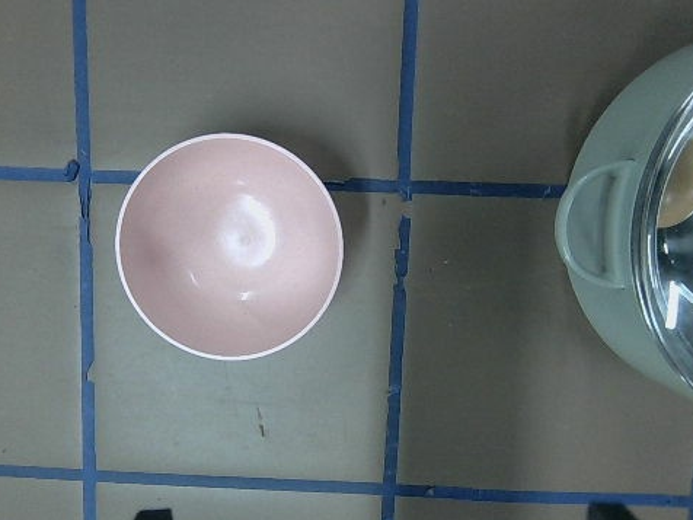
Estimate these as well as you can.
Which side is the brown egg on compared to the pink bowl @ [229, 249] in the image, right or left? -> Right
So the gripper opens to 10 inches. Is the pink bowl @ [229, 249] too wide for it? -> No
